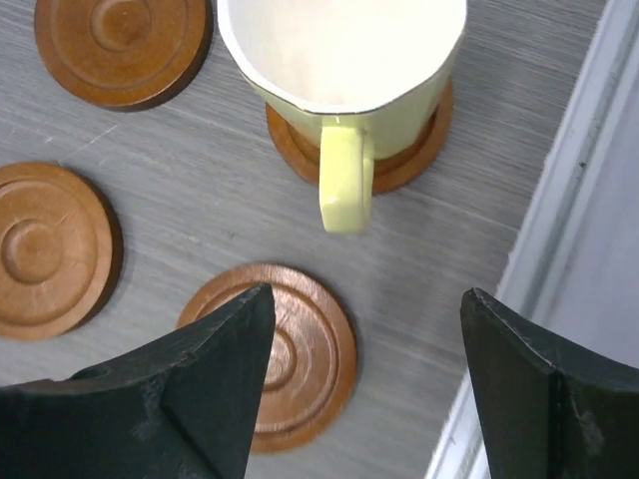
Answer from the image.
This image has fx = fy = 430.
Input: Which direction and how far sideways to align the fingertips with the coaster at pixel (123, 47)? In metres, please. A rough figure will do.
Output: left by 0.15 metres
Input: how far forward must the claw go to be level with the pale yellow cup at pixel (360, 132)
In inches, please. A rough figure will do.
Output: 2 inches
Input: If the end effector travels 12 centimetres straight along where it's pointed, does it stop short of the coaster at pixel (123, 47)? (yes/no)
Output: yes
